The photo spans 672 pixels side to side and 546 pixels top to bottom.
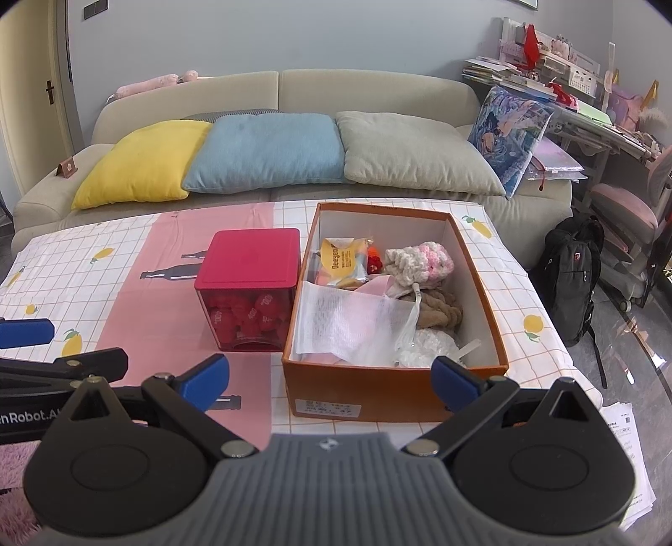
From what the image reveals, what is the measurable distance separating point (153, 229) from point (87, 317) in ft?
0.888

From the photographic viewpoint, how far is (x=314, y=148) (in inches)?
29.38

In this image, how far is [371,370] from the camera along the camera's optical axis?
0.867 feet

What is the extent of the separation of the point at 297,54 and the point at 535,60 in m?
1.224

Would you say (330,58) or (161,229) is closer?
(161,229)

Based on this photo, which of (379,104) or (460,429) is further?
(379,104)

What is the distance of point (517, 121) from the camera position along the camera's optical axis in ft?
2.452

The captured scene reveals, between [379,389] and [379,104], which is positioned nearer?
[379,389]

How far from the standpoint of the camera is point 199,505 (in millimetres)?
38

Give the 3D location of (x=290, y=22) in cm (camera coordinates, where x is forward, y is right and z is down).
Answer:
(109.5, -19.0, -122.3)

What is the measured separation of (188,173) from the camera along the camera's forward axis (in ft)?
2.330

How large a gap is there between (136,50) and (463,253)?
1762 mm

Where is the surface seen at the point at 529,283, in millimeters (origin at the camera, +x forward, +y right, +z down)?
(544, 399, 2)

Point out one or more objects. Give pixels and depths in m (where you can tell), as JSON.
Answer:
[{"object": "orange cardboard box", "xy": [361, 395], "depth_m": 0.291}, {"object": "black backpack", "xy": [571, 273], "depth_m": 0.761}, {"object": "orange-and-red crocheted toy", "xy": [373, 258]}, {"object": "yellow snack packet", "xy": [342, 258], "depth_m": 0.409}]

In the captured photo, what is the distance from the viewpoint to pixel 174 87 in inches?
44.28

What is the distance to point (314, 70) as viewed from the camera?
1180 mm

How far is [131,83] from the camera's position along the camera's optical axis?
1.156 metres

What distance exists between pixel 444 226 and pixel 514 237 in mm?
550
